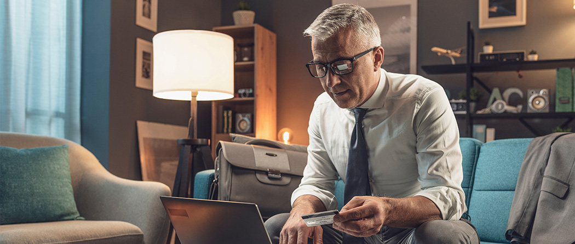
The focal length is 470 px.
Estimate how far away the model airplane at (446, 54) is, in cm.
375.2
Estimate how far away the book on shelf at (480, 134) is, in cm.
361.1
